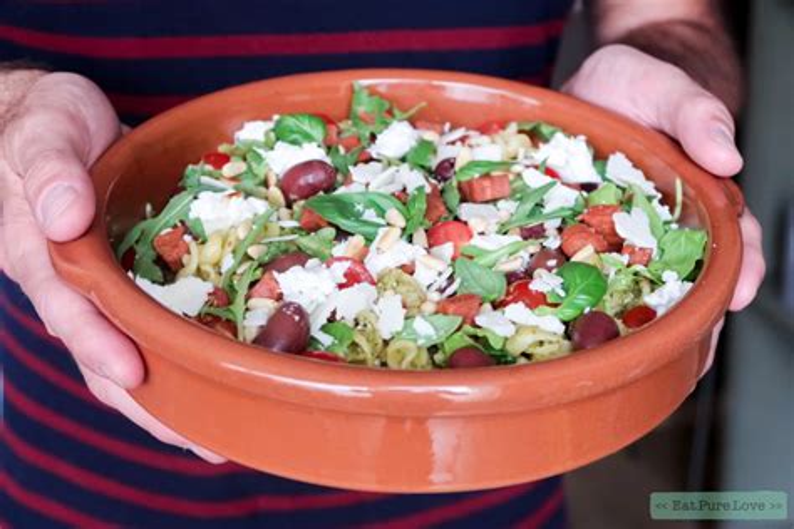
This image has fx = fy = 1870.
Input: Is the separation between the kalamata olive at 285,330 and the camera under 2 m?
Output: yes
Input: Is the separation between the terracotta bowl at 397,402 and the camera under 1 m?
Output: yes
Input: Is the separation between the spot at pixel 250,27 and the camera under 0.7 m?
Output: no
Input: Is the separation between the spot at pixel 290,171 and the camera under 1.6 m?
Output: yes
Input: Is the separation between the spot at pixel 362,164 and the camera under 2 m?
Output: yes
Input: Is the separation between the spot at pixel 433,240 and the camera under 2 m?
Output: yes
